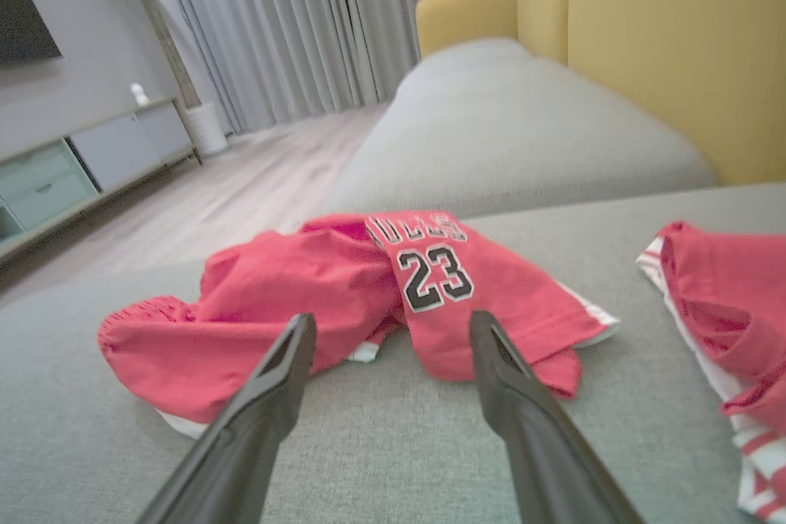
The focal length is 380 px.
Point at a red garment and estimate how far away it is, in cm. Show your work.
Location: (183, 349)
Edge pixels: (99, 331), (572, 297)
Apparent size = √((572 − 99)² + (331 − 297)²) = 474 px
Actual size ≈ 26.5 cm
Depth = focal length × actual size / apparent size = 380 × 26.5 / 474 = 21.2 cm
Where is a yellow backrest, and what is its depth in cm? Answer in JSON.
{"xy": [741, 60], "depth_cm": 42.3}
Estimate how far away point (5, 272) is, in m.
1.862
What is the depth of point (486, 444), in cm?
16.4
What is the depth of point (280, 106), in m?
3.534
